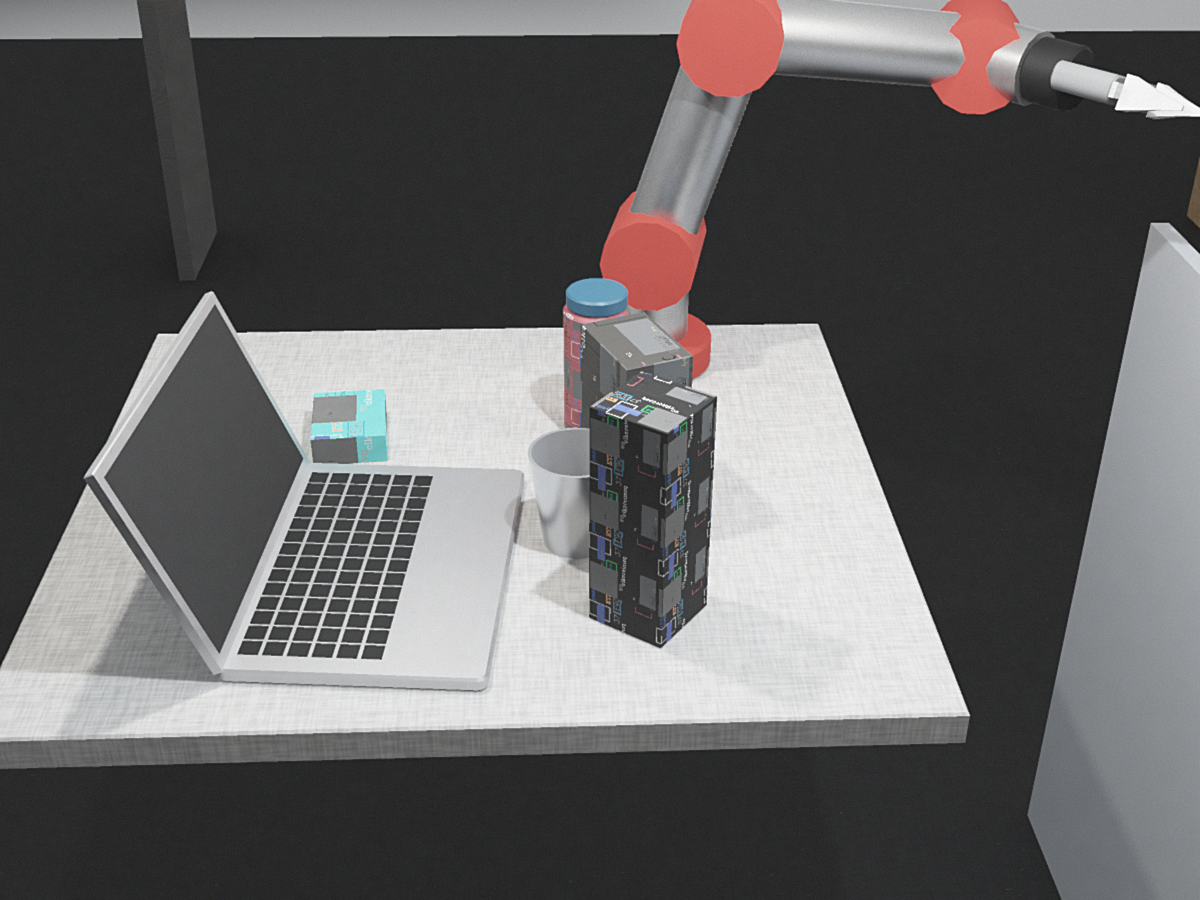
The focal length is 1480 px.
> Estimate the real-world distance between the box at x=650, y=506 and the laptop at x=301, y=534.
Somewhere around 0.34m.
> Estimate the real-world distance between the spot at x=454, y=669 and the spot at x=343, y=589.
Somewhere around 0.14m.
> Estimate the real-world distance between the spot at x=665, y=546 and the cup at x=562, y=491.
Somewhere around 0.14m.
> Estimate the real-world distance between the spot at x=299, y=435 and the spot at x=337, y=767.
Somewhere around 0.86m.
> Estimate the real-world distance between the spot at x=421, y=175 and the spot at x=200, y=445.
Somewhere around 3.15m.
